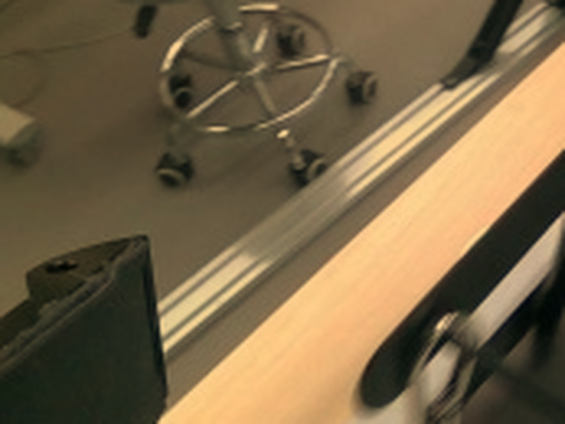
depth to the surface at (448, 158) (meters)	0.45
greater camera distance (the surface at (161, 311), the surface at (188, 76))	surface at (188, 76)
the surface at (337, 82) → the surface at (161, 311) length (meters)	0.55
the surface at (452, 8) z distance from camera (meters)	1.48
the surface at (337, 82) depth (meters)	1.40
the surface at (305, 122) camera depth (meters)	1.37
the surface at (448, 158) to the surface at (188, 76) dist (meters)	1.04
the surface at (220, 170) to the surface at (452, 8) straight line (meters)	0.60
